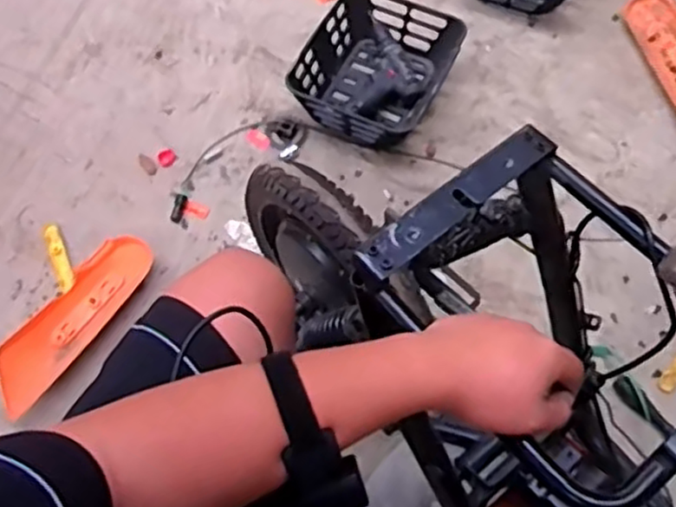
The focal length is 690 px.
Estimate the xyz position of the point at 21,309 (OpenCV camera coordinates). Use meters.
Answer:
(-0.572, 0.101, 1.240)

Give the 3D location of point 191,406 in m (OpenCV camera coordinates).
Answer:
(-0.089, 0.093, 0.424)

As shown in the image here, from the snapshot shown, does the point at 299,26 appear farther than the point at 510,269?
Yes

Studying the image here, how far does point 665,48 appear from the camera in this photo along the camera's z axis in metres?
1.595

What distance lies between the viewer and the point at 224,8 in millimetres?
1626

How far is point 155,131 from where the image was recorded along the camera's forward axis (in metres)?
1.439

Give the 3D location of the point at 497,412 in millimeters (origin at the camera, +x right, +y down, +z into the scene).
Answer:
(108, 108, 486)

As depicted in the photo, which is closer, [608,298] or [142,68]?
[608,298]

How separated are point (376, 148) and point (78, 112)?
2.124 feet

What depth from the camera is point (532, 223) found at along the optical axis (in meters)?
0.707

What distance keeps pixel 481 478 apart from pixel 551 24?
119.3cm

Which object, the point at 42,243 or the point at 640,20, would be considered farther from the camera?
the point at 640,20

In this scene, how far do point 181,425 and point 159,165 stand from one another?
104.6cm

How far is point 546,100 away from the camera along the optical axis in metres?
1.524

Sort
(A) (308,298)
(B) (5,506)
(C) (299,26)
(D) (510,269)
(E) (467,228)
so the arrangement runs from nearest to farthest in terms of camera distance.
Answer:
(B) (5,506) < (E) (467,228) < (A) (308,298) < (D) (510,269) < (C) (299,26)

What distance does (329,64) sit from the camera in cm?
149.3

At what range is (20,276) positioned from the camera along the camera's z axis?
1.266 metres

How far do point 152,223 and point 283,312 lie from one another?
71.1 centimetres

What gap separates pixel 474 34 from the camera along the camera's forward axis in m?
1.598

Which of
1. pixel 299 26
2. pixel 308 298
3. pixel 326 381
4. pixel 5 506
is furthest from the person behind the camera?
pixel 299 26

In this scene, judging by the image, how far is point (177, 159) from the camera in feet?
4.602

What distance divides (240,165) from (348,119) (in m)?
0.241

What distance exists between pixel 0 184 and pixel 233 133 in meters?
0.481
